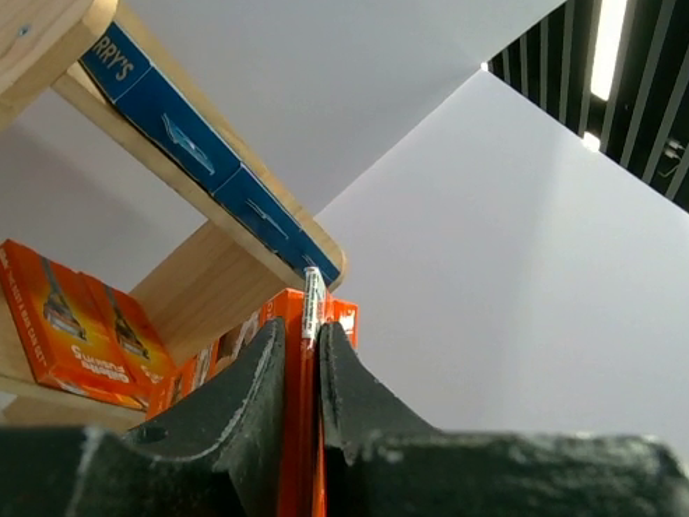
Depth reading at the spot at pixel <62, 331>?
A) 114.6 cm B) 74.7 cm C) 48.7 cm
C
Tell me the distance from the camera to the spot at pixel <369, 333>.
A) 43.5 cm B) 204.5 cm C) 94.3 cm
C
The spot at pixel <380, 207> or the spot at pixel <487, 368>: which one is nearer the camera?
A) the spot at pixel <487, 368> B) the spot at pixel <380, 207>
A
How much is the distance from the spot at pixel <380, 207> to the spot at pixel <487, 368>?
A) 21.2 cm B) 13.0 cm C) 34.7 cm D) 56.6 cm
C
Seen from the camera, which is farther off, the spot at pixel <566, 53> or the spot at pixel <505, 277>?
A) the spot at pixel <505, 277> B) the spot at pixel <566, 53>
B
